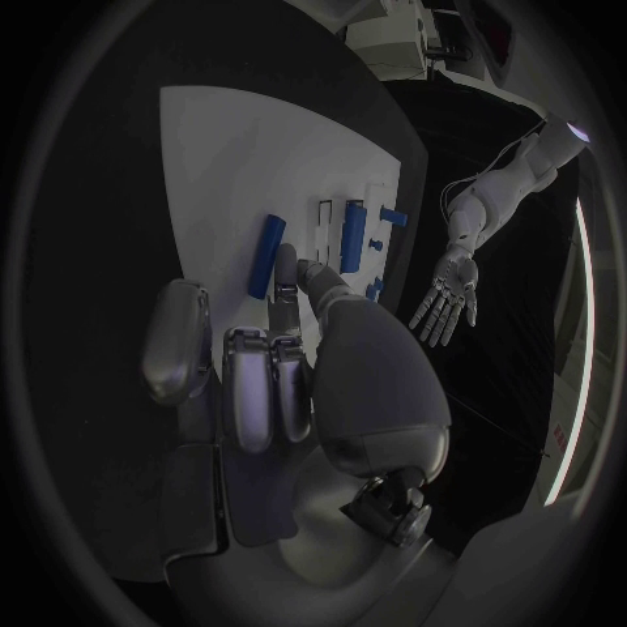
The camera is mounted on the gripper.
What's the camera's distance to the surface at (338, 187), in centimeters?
Approximately 17.3 centimeters
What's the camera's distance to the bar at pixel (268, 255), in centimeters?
Approximately 12.4 centimeters
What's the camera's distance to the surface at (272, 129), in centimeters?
Approximately 9.9 centimeters
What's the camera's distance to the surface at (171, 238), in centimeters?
Approximately 8.1 centimeters
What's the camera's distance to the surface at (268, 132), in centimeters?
Approximately 9.8 centimeters
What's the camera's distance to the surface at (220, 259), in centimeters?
Approximately 10.8 centimeters
